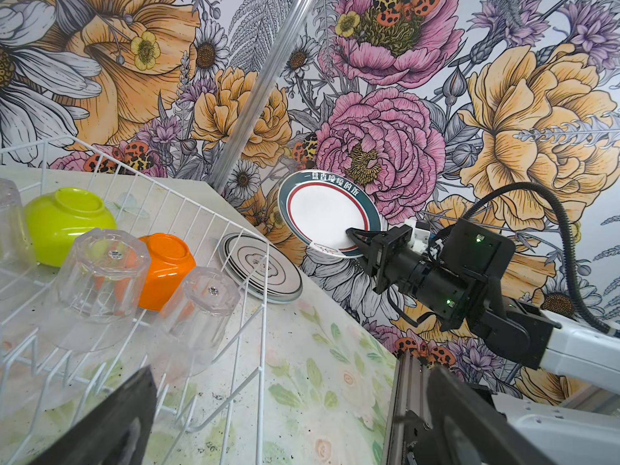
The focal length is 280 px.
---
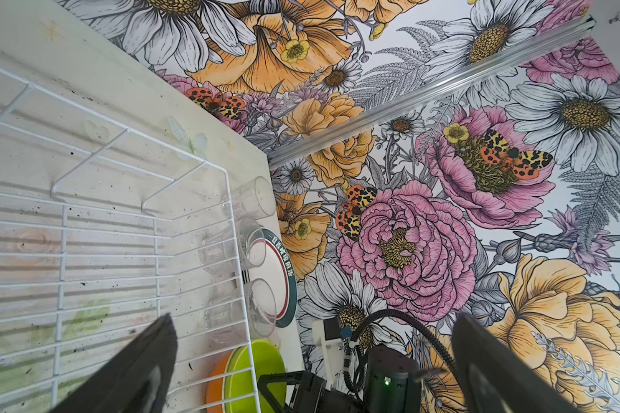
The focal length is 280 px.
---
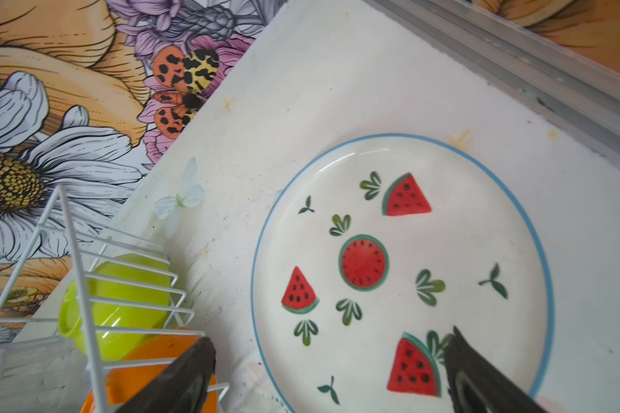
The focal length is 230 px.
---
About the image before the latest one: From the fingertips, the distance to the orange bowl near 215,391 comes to 0.41 m.
